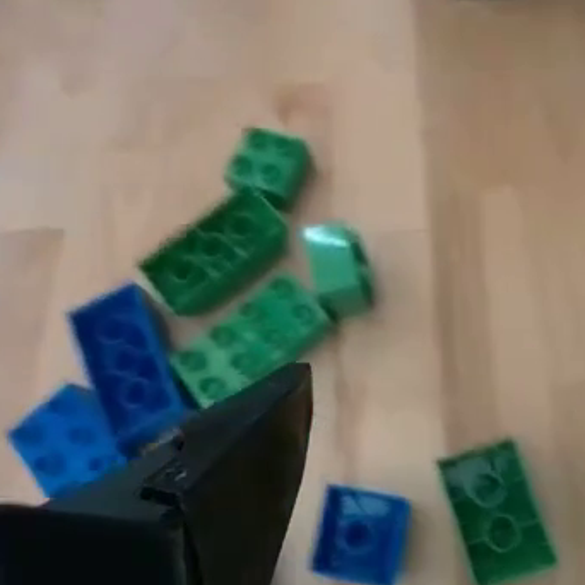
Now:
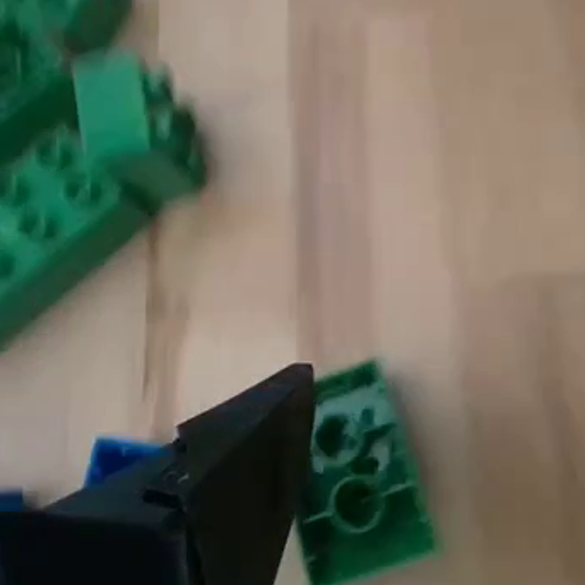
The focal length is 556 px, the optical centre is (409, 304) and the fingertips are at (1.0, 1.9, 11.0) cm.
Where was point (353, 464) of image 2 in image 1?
[499, 507]
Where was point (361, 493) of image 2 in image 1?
[504, 526]
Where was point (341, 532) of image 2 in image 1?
[493, 551]
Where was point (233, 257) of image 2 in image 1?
[394, 361]
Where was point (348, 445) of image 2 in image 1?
[495, 494]
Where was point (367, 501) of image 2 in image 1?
[507, 531]
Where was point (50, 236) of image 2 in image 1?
[284, 343]
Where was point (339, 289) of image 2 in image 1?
[471, 388]
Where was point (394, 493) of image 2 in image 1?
[526, 526]
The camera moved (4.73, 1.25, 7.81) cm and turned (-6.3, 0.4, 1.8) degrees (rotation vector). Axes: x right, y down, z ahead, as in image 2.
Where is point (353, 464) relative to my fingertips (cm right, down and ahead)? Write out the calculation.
Match in image 1: (499, 507)
Lens distortion: small
Without the rotation = (499, 507) rotated by (6.3, -0.4, -1.8) degrees = (497, 437)
Parallax in x = 497 − 353 = 144 px
Pixels from centre = 497 − 409 = 88 px
Depth = (focal length × move right − pixels from centre × move ahead) / parallax = (556 × 4.73 − 88 × 7.81) / 144 = (2629.88 − 687.28) / 144 = 1942.6 / 144 = 13.5 cm
Right of the camera = (x − centre x) × depth / focal length = (353 − 409) × 13.5 / 556 = -1.4 cm
Down from the camera = (y − centre y) × depth / focal length = (464 − 304) × 13.5 / 556 = 3.9 cm
Offset = (right, down, depth) − fingertips = (-1.4, 3.9, 13.5) − (1.0, 1.9, 11.0) = (-2.4, 2.0, 2.5) cm
Between the fingers? no
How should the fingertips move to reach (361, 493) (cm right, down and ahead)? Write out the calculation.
Match in image 1: (504, 526)
Lens distortion: small
Without the rotation = (504, 526) rotated by (6.3, -0.4, -1.8) degrees = (502, 455)
Parallax in x = 502 − 361 = 141 px
Pixels from centre = 502 − 409 = 93 px
Depth = (focal length × move right − pixels from centre × move ahead) / parallax = (556 × 4.73 − 93 × 7.81) / 141 = (2629.88 − 726.33) / 141 = 1903.55 / 141 = 13.5 cm
Right of the camera = (x − centre x) × depth / focal length = (361 − 409) × 13.5 / 556 = -1.2 cm
Down from the camera = (y − centre y) × depth / focal length = (493 − 304) × 13.5 / 556 = 4.6 cm
Offset = (right, down, depth) − fingertips = (-1.2, 4.6, 13.5) − (1.0, 1.9, 11.0) = (-2.2, 2.7, 2.5) cm
Between the fingers? no
